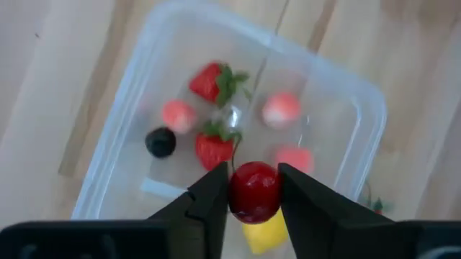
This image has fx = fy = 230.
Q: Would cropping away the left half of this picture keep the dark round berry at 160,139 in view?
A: No.
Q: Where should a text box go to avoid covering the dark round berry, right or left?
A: Right.
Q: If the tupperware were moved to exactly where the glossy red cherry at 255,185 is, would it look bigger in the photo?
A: Yes.
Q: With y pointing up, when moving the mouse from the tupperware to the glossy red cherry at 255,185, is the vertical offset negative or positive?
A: Negative.
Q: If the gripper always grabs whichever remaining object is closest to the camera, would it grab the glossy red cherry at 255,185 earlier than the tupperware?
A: Yes.
